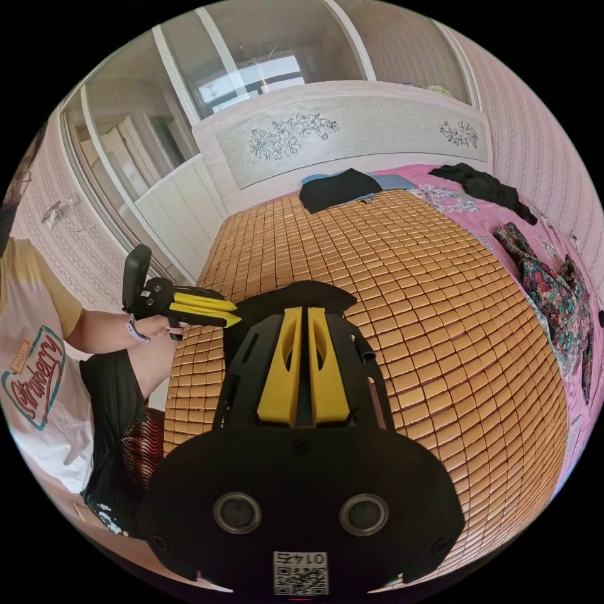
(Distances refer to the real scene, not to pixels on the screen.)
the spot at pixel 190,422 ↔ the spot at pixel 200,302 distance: 0.23 metres
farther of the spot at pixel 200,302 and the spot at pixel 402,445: the spot at pixel 200,302
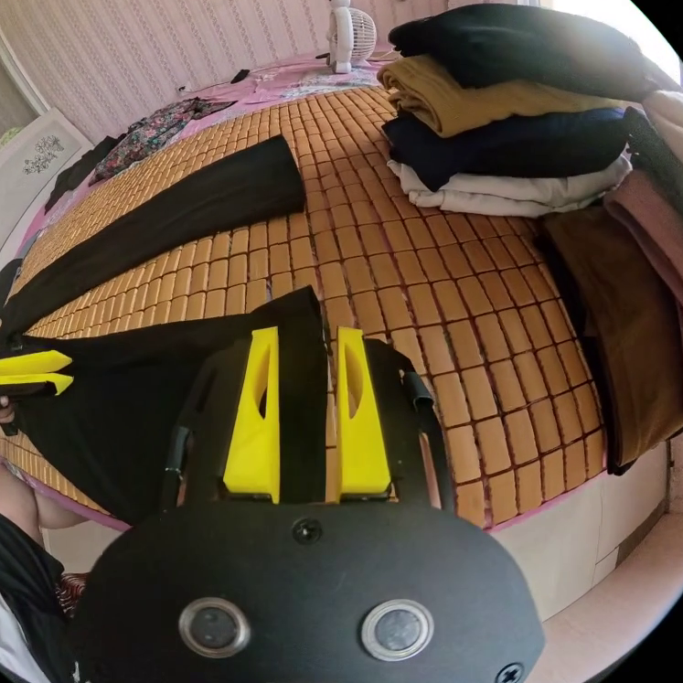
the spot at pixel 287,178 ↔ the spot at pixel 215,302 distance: 0.19 metres
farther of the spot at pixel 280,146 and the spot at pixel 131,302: the spot at pixel 280,146
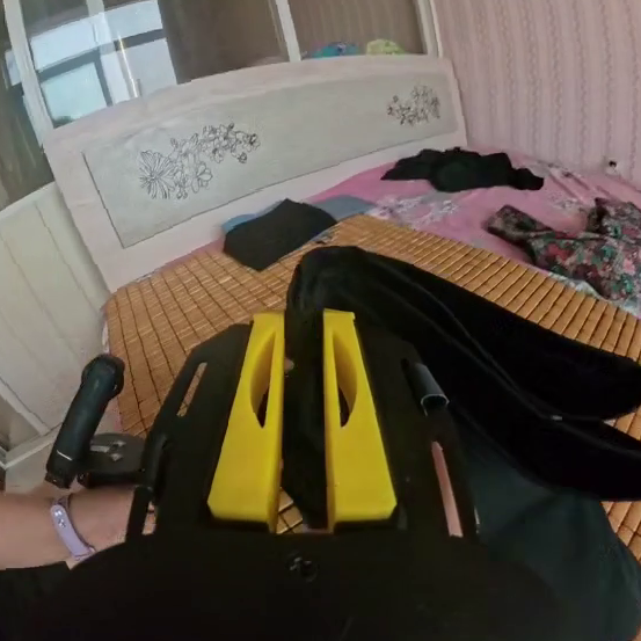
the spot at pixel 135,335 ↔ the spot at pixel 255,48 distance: 1.15 metres
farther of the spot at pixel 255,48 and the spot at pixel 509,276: the spot at pixel 255,48
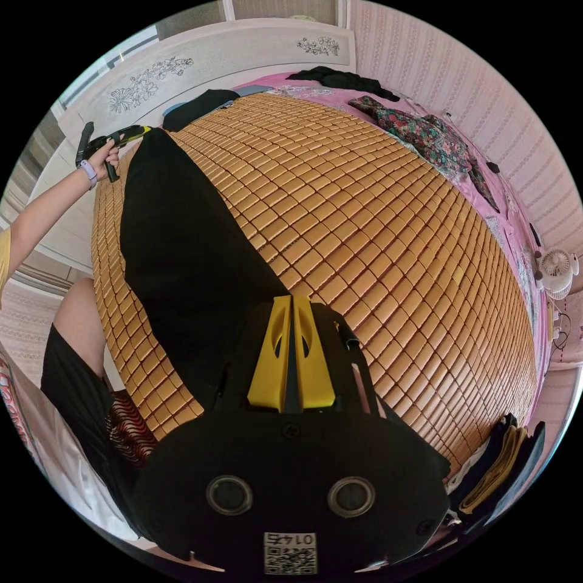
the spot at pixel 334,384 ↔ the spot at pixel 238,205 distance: 0.27 metres
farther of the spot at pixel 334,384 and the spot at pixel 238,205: the spot at pixel 238,205
